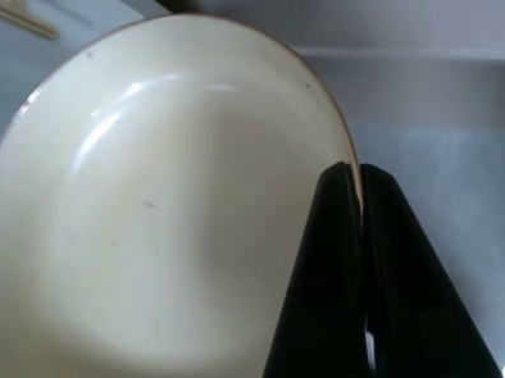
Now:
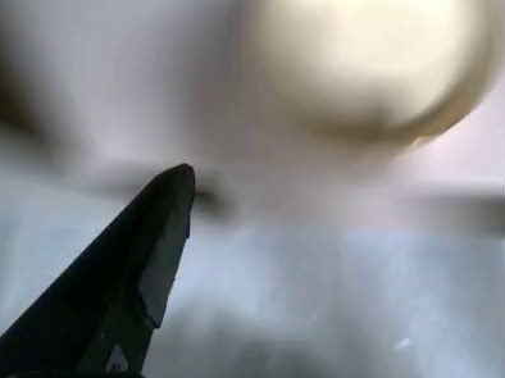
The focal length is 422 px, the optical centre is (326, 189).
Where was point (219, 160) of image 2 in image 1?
[284, 38]
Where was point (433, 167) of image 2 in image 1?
[442, 35]
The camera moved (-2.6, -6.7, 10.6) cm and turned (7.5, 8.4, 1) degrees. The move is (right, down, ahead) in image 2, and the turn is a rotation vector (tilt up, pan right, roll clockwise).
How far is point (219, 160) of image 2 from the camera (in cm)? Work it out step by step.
In image 1: (284, 38)
Lens distortion: small
Without the rotation = (284, 38) rotated by (-7.5, -8.4, -1) degrees = (221, 96)
Shift in y = 96 − 160 = -64 px
Pixels from centre = 96 − 189 = -93 px
Depth = (focal length × move down − pixels from centre × move ahead) / shift = (422 × (-6.7) − (-93) × 10.6) / (-64) = (-2827.4 − (-985.8)) / (-64) = -1841.6 / (-64) = 28.8 cm
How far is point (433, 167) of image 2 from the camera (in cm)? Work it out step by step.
In image 1: (442, 35)
Lens distortion: small
Without the rotation = (442, 35) rotated by (-7.5, -8.4, -1) degrees = (372, 97)
Shift in y = 97 − 167 = -70 px
Pixels from centre = 97 − 189 = -92 px
Depth = (focal length × move down − pixels from centre × move ahead) / shift = (422 × (-6.7) − (-92) × 10.6) / (-70) = (-2827.4 − (-975.2)) / (-70) = -1852.2 / (-70) = 26.5 cm
